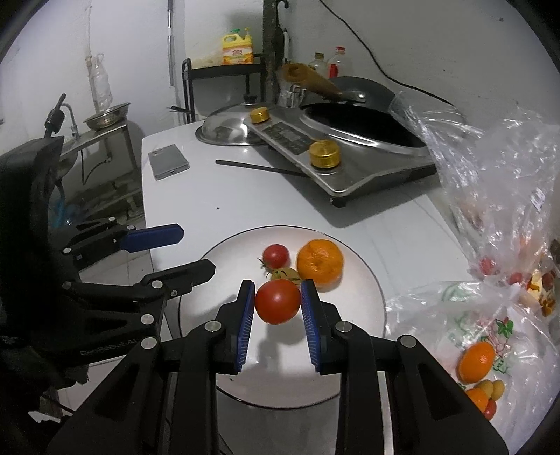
> Depth to the spot at pixel [423, 98], please.
A) 66.8 cm
B) 42.2 cm
B)
> Tell me how far it is between the spot at pixel [189, 169] and the spot at pixel [444, 299].
A) 45.9 cm
B) 19.0 cm
C) 12.2 cm
D) 29.5 cm
A)
> Check if the spot at pixel [189, 169] is closer to camera than the spot at pixel [394, 244].
A) Yes
B) No
B)
> Give me the depth of the spot at pixel [393, 325].
A) 3.5 cm
B) 16.6 cm
C) 7.7 cm
D) 1.6 cm
B)
> Could you estimate how far the spot at pixel [428, 261] is from the camera?
A) 6.6 cm
B) 45.2 cm
C) 12.5 cm
D) 23.8 cm
D)
